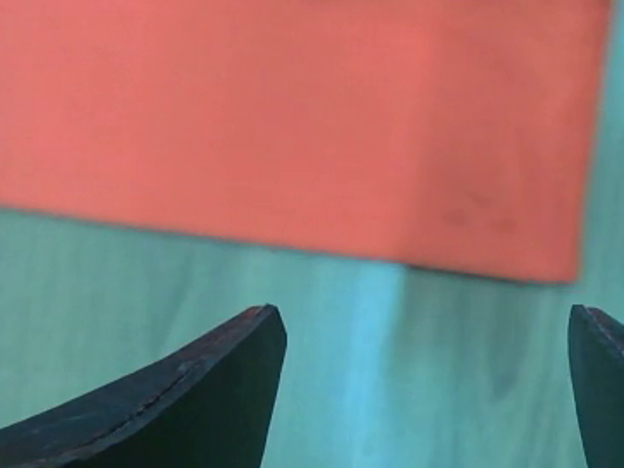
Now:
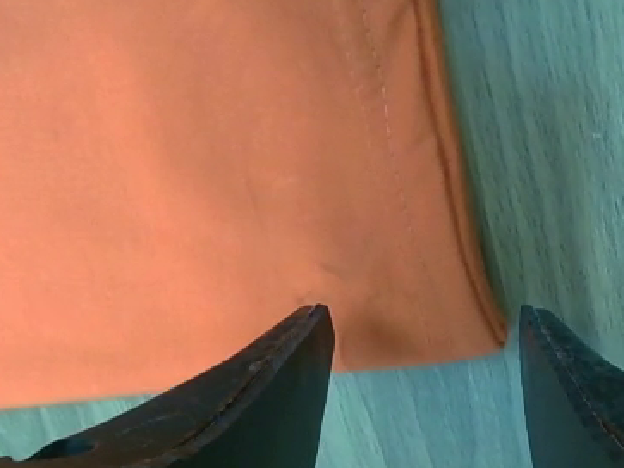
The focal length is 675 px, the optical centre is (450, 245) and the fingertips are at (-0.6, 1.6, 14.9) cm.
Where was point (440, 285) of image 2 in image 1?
[548, 229]
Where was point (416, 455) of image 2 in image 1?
[477, 347]
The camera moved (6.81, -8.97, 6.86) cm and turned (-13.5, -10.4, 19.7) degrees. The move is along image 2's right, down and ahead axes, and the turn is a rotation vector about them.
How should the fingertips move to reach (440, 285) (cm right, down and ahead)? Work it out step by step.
In image 1: (548, 229)
Lens distortion: small
Without the rotation = (548, 229) rotated by (13.5, 10.4, -19.7) degrees = (642, 7)
Parallax in y = 7 - 285 = -278 px
Pixels from centre = 7 - 245 = -238 px
Depth = (focal length * move down - pixels from centre * move ahead) / parallax = (675 * (-8.97) - (-238) * 6.86) / (-278) = (-6054.75 - (-1632.68)) / (-278) = -4422.07 / (-278) = 15.9 cm
Right of the camera = (x - centre x) * depth / focal length = (440 - 450) * 15.9 / 675 = -0.2 cm
Down from the camera = (y - centre y) * depth / focal length = (285 - 245) * 15.9 / 675 = 0.9 cm
Offset = (right, down, depth) - fingertips = (-0.2, 0.9, 15.9) - (-0.6, 1.6, 14.9) = (0.4, -0.7, 1.0) cm
Would the fingertips close on that exact spot? maybe
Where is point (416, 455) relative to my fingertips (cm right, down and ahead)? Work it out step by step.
In image 1: (477, 347)
Lens distortion: small
Without the rotation = (477, 347) rotated by (13.5, 10.4, -19.7) degrees = (606, 154)
Parallax in y = 154 - 455 = -301 px
Pixels from centre = 154 - 245 = -91 px
Depth = (focal length * move down - pixels from centre * move ahead) / parallax = (675 * (-8.97) - (-91) * 6.86) / (-301) = (-6054.75 - (-624.26)) / (-301) = -5430.49 / (-301) = 18.0 cm
Right of the camera = (x - centre x) * depth / focal length = (416 - 450) * 18.0 / 675 = -0.9 cm
Down from the camera = (y - centre y) * depth / focal length = (455 - 245) * 18.0 / 675 = 5.6 cm
Offset = (right, down, depth) - fingertips = (-0.9, 5.6, 18.0) - (-0.6, 1.6, 14.9) = (-0.3, 4.0, 3.1) cm
Would the fingertips close on that exact spot? no
